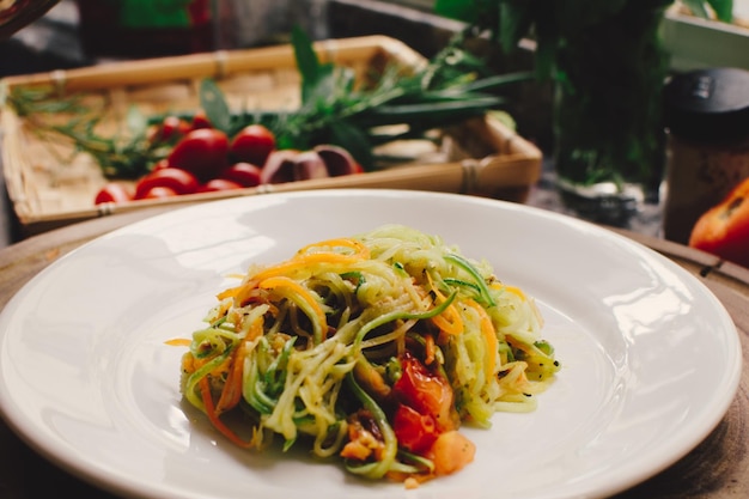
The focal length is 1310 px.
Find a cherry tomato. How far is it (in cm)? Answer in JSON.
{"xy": [426, 393], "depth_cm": 46.3}
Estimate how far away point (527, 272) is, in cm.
56.8
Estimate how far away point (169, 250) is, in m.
0.563
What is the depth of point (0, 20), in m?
0.491
